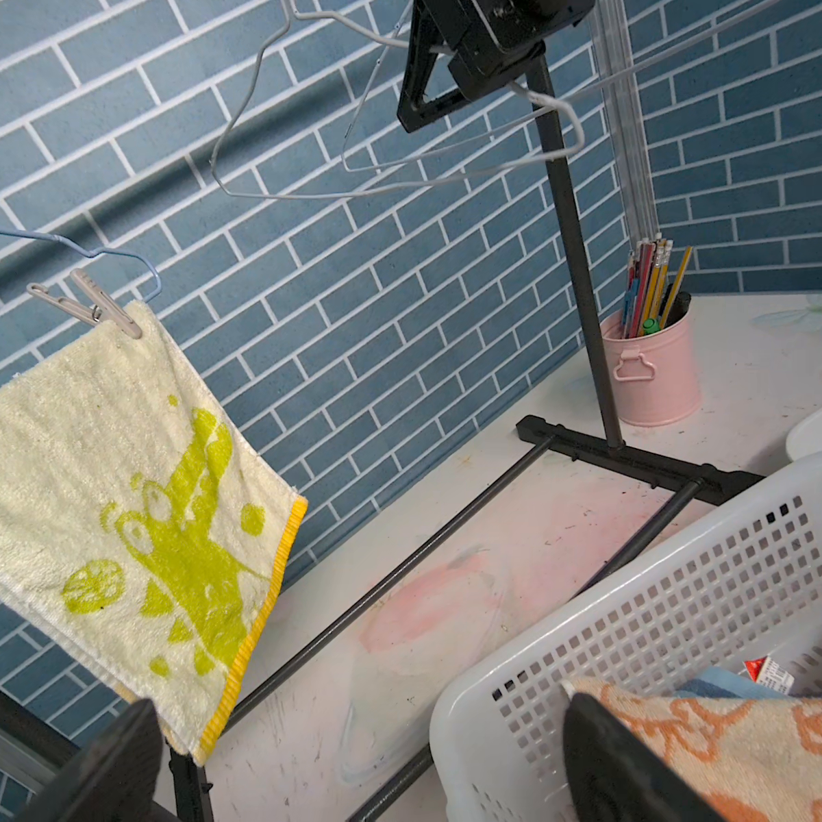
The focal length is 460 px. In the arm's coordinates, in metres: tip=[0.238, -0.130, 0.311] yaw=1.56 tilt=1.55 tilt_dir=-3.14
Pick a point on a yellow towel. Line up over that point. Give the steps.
Yellow towel: at (116, 512)
Going straight down, the gripper lands: below the picture
Error right in the picture ≈ -0.181 m
Error up in the picture ≈ 0.181 m
Picture right, in the arm's axes = (cos(yaw), sin(yaw)) = (cos(1.56), sin(1.56)) = (0.011, 1.000)
Picture up, in the arm's axes = (-sin(yaw), cos(yaw)) = (-1.000, 0.011)
Move = error right × picture right + error up × picture up = -0.181 × (0.011, 1.000) + 0.181 × (-1.000, 0.011) = (-0.183, -0.179) m
New position = tip + move = (0.238, -0.130) + (-0.183, -0.179) = (0.055, -0.309) m
Length of the move = √((-0.183)² + (-0.179)²) = 0.256 m
Lined up to begin with (within 0.02 m)? 0.256 ≥ 0.02, so no
